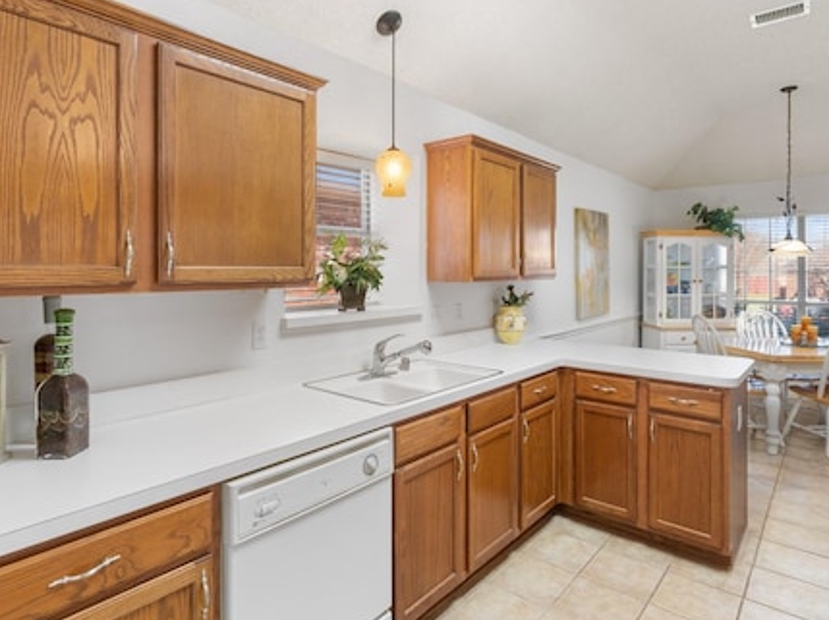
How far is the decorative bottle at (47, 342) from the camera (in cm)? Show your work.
Edges: (49, 295), (37, 389)
True size: about 26.4 cm
Size in pixels = sqrt((49 - 37)^2 + (389 - 295)^2) = 95 px
Focal length: about 520 px
Depth = focal length * true size / size in pixels = 520 * 26.4 / 95 = 144.5 cm
